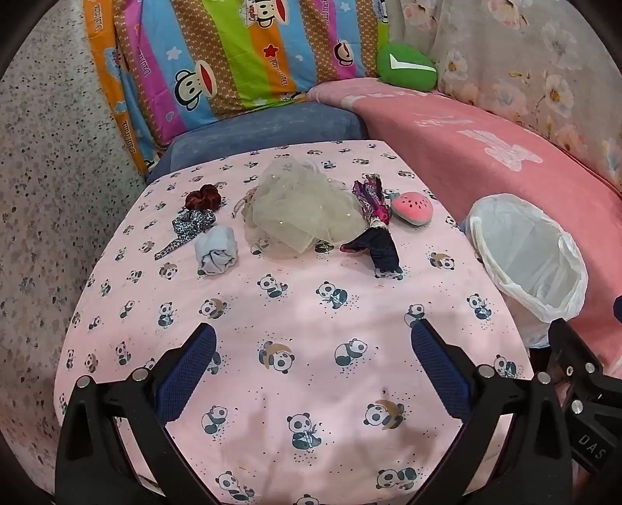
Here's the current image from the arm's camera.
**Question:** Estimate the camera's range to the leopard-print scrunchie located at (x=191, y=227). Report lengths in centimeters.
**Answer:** 35.4 centimeters

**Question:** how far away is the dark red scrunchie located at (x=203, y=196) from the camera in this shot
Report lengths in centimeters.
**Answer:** 40.2 centimeters

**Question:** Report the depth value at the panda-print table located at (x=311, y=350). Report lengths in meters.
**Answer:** 0.222 meters

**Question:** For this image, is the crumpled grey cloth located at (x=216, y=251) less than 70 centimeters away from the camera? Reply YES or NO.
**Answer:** YES

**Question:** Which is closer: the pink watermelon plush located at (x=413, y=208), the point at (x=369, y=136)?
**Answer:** the pink watermelon plush located at (x=413, y=208)

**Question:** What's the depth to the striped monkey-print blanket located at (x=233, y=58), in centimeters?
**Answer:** 71.8 centimeters

